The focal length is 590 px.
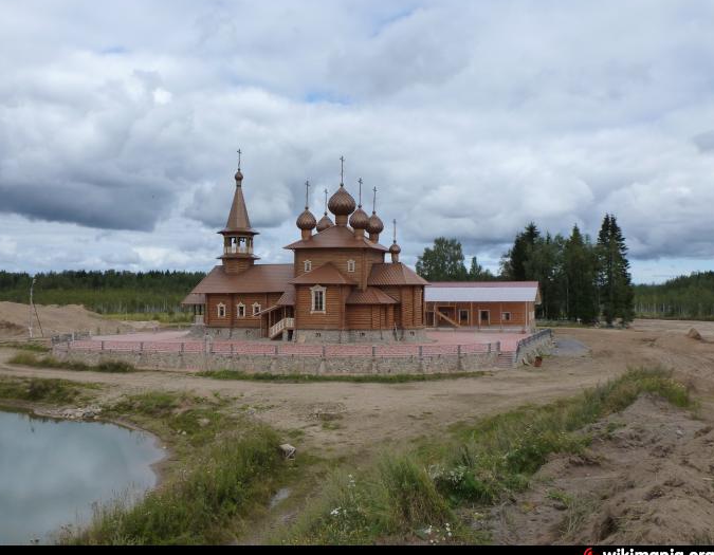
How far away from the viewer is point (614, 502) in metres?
8.31

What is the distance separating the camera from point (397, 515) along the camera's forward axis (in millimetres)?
8708

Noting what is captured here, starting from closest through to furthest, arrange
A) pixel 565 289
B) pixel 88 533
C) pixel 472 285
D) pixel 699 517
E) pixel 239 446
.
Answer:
pixel 699 517 < pixel 88 533 < pixel 239 446 < pixel 472 285 < pixel 565 289

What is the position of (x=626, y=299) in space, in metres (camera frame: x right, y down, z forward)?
(27.95, 2.31, 61.27)

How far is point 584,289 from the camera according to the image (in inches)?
2385

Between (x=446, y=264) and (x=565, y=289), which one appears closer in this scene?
(x=565, y=289)

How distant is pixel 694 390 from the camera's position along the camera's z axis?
21021 millimetres

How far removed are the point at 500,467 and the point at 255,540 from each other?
486cm

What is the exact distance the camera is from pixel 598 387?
61.4 ft

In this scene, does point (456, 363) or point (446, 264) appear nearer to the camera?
point (456, 363)

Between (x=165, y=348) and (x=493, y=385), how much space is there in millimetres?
16723

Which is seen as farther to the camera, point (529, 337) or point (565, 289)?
point (565, 289)

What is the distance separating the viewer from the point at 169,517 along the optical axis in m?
11.2

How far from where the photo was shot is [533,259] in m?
64.7

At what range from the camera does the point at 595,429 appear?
13.4 metres

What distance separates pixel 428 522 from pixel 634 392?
1012 centimetres

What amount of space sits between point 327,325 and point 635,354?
18.8m

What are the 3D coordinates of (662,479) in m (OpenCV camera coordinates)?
(4.57, 3.02, 8.84)

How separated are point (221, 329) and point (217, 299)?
6.51ft

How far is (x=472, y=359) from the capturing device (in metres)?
28.4

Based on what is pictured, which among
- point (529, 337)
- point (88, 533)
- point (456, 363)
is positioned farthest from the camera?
point (529, 337)

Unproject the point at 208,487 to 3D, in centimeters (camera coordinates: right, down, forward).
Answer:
(-314, 446, 1247)

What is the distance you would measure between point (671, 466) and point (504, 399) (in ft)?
41.3
